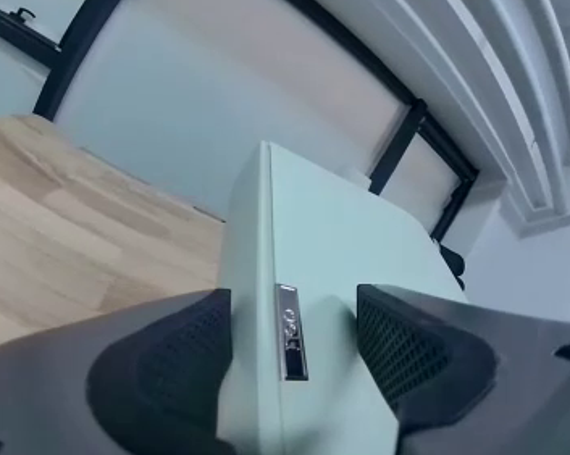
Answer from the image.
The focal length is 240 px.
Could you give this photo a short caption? Gripper around a pale mint object
Depth reading at the spot at 79,120 in cm? Roughly is fine. Return JSON. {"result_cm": 81}
Is the spot at 461,147 more remote from the camera than the spot at 83,28? Return JSON. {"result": true}
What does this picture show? Two dark-padded gripper fingers are on either side of a pale mint, box-like object with a small silver plate, near a light wood surface and black-framed panels.
How far is the spot at 142,47 located from the spot at 83,28 in cm? Roughly is fine. Return JSON. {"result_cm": 27}
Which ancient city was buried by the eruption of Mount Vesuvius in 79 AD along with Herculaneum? Pompeii was buried along with Herculaneum.
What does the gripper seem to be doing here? Grasping a pale, box-like object
What depth would a depth sensor at the camera report for the small silver tag at 289,333 in cm? Roughly is fine. Return JSON. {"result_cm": 9}
